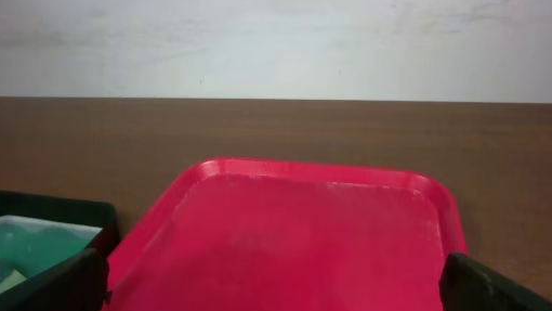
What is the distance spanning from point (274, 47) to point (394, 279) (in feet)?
1.44

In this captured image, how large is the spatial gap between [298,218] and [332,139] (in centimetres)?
17.7

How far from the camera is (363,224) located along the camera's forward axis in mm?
351

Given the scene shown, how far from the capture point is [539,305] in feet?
0.22

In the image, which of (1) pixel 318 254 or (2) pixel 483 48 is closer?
(1) pixel 318 254

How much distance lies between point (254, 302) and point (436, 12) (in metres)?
0.48

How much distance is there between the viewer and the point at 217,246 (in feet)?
1.12

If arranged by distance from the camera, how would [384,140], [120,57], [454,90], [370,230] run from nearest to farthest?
[370,230], [384,140], [454,90], [120,57]

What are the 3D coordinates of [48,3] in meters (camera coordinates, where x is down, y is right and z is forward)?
(-0.299, -0.450, 0.669)

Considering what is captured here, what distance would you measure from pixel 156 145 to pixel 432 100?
17.99 inches

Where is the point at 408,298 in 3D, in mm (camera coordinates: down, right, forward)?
(110, 103, 277)

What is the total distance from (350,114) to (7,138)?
595 mm

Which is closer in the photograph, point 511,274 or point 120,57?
point 511,274

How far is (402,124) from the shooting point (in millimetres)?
530

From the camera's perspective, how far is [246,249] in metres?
0.34

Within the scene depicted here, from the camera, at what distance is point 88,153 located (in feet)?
1.75

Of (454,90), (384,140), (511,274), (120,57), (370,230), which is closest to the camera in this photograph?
(511,274)

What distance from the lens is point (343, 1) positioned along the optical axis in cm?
54.3

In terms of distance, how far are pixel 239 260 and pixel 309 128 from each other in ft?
0.89

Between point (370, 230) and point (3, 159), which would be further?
point (3, 159)

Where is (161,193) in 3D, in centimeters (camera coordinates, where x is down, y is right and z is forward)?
(4.6, -13.9, 42.7)

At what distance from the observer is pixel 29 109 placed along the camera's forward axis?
71.4 cm

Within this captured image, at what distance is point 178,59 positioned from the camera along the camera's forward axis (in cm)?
66.4
